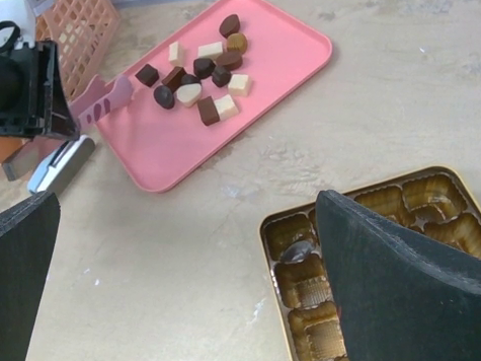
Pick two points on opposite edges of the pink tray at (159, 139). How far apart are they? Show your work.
True size ≈ 30.5 cm
Opposite edges: (116, 154), (290, 16)
Apparent size = √((290 − 116)² + (154 − 16)²) = 222 px
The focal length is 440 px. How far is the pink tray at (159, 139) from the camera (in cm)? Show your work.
Depth = focal length × true size ÷ apparent size = 440 × 30.5 ÷ 222 = 60.5 cm
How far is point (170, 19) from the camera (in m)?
0.708
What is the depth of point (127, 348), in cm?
44.8
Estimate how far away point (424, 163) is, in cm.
44.2
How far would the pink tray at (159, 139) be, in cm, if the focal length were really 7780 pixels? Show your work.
Depth = focal length × true size ÷ apparent size = 7780 × 30.5 ÷ 222 = 1068.9 cm
